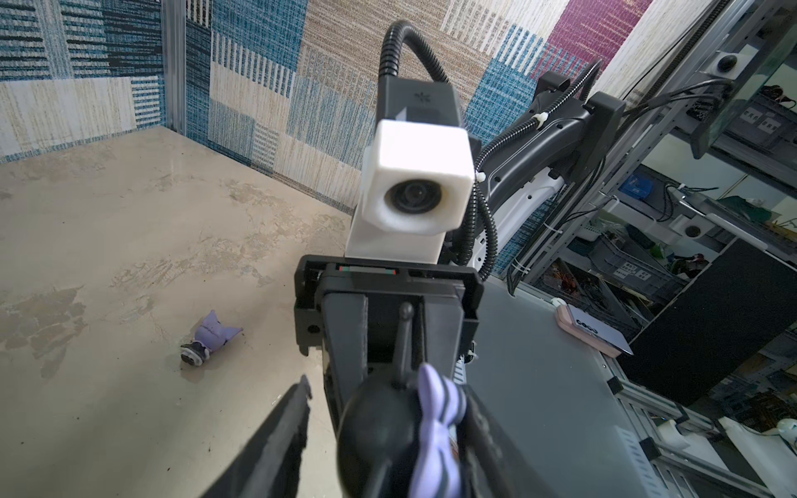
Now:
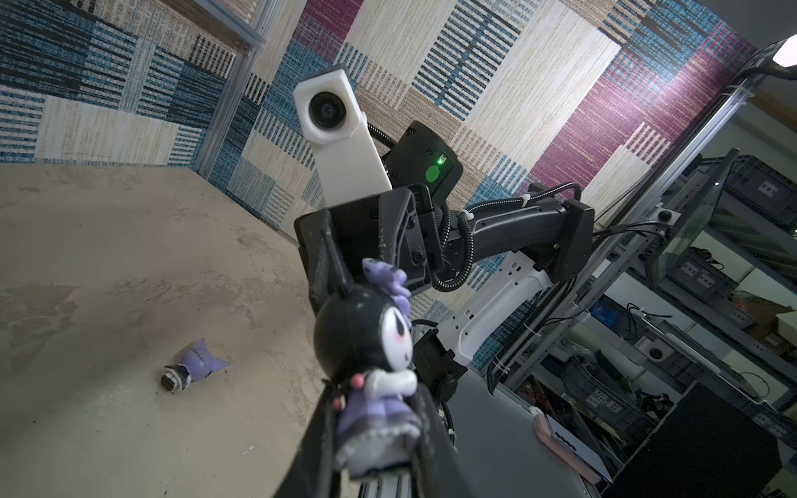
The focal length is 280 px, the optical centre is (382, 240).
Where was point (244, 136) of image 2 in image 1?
[205, 73]
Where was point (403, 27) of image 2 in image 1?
out of view
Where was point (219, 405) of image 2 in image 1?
[243, 366]
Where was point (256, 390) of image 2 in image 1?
[275, 344]
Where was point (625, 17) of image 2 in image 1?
out of view
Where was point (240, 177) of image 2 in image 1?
[217, 123]
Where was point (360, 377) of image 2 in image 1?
moved
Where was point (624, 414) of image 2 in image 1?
[653, 280]
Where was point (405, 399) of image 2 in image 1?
moved
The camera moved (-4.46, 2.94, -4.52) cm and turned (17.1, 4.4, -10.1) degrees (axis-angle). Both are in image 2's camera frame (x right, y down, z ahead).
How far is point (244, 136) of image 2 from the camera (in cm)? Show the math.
Match in image 1: (205, 73)
Lens distortion: small, but non-square pixels can throw off triangulation
Estimated depth ≈ 81.1 cm
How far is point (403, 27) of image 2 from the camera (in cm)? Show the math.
Match in image 1: out of view, so can't triangulate
Estimated depth ≈ 67.8 cm
